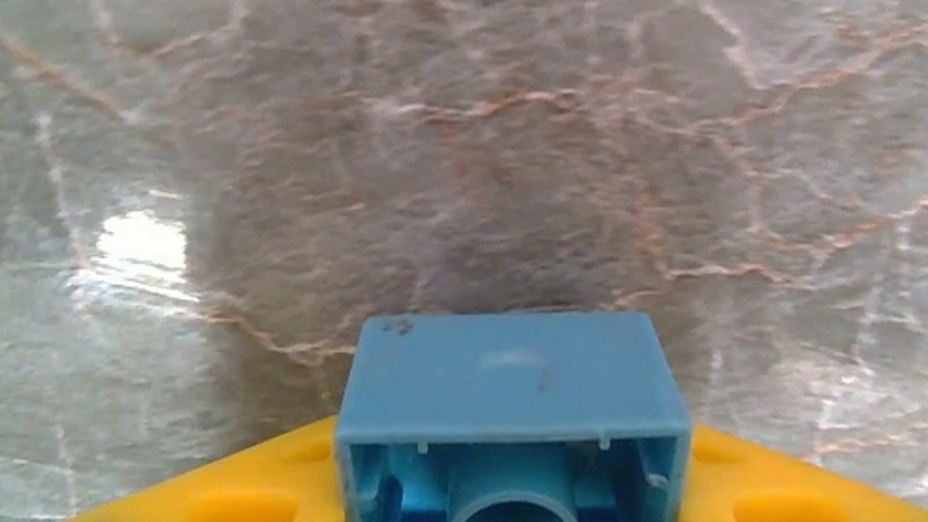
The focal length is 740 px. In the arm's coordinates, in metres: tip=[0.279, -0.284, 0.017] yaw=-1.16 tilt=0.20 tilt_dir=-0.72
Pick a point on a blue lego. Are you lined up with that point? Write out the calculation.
Blue lego: pixel (512, 447)
Spot straight below the gripper: (510, 455)
Gap right in the image ≈ -0.003 m
Gap up in the image ≈ 0.016 m
Image right, in the arm's axes = (cos(yaw), sin(yaw)) = (cos(-1.16), sin(-1.16)) = (0.399, -0.917)
Image up, in the arm's axes = (-sin(yaw), cos(yaw)) = (0.917, 0.399)
Move = gap right · image right + gap up · image up = -0.003 · (0.399, -0.917) + 0.016 · (0.917, 0.399) = (0.013, 0.009) m
Goal = tip + move = (0.279, -0.284) + (0.013, 0.009) = (0.292, -0.275) m
Distance to move = √(0.013² + 0.009²) = 0.016 m
Lined up (within 0.02 m)? 0.016 < 0.02, so yes
